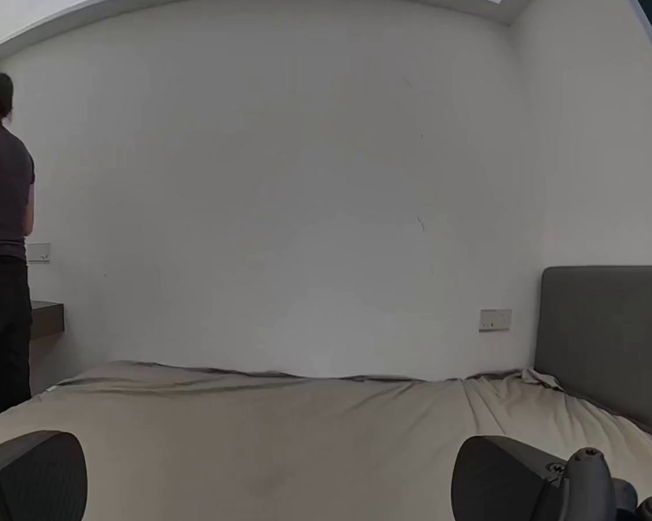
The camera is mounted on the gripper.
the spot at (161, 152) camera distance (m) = 1.28
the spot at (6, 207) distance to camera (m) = 0.64
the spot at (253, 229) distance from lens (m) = 1.31
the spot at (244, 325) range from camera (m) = 1.30
